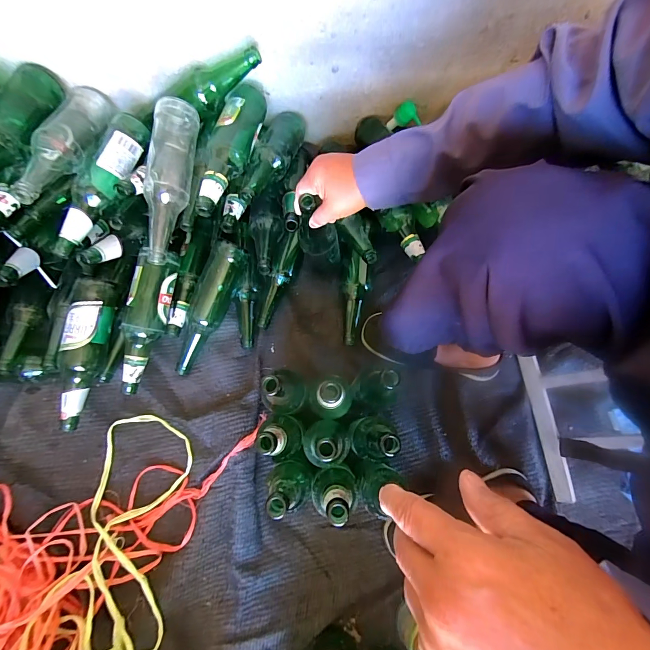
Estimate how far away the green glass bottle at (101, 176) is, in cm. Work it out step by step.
Edges: (141, 122), (53, 253)
Real size ≈ 25.9 cm
Size in pixels = √((141 - 53)² + (253 - 122)²) = 158 px
Focal length ≈ 350 px
Depth = focal length × real size / size in pixels = 350 × 25.9 / 158 = 57.4 cm
